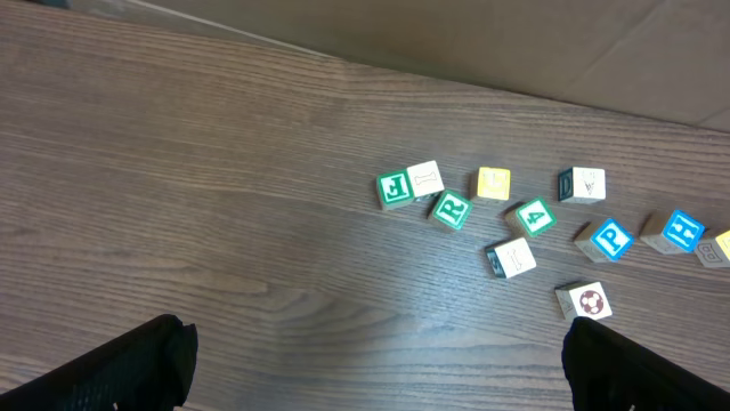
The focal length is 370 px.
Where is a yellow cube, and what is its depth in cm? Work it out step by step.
Location: (491, 178)
Edges: (471, 182), (509, 184)
Span in the image = sqrt((509 - 471)^2 + (184 - 182)^2) = 38 px
Real span: about 3.5 cm
Depth = focal length * real span / span in the image = 370 * 3.5 / 38 = 34.1 cm
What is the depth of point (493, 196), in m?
0.35
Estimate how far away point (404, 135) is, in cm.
39.9
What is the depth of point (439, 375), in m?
0.35
